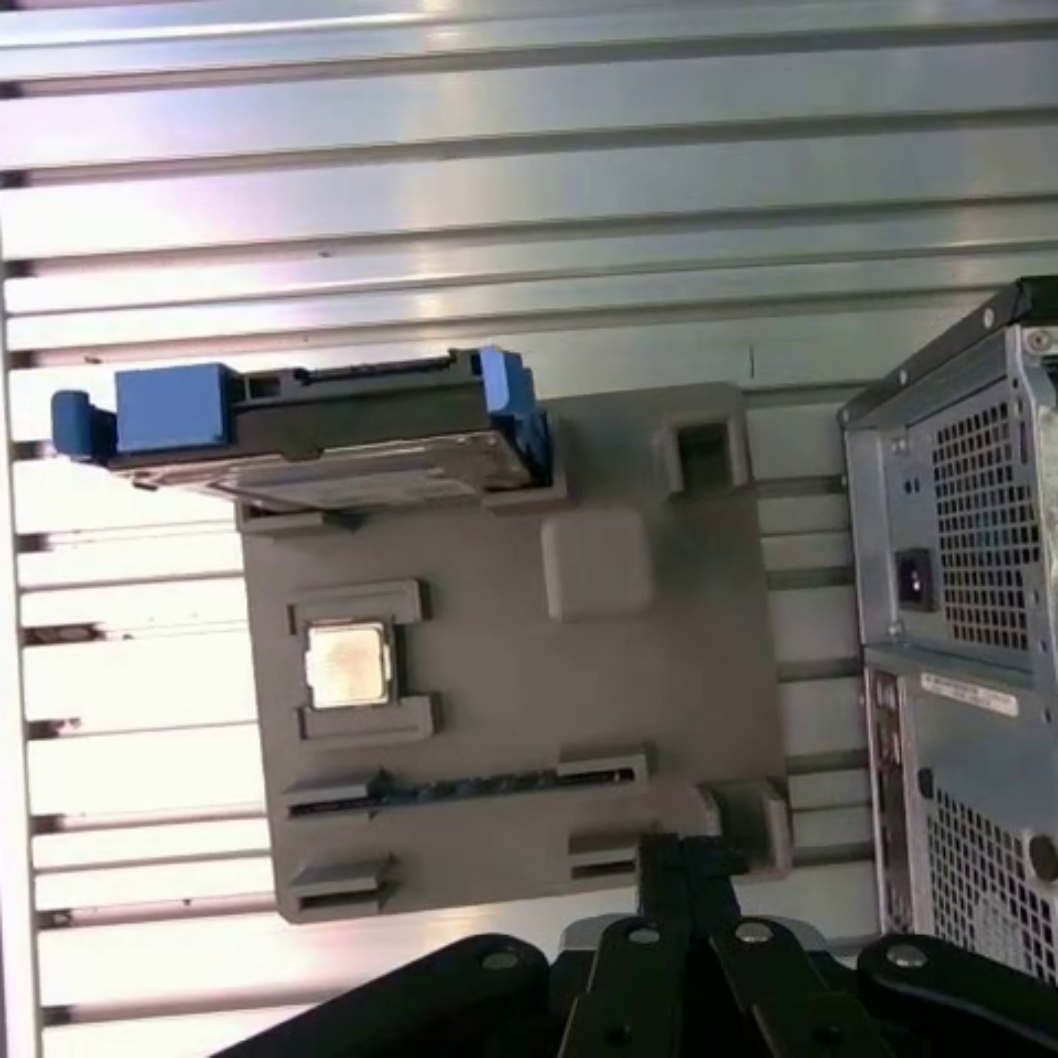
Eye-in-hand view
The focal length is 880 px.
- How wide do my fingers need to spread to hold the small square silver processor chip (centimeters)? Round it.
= 4
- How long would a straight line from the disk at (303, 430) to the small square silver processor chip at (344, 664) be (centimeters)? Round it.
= 16
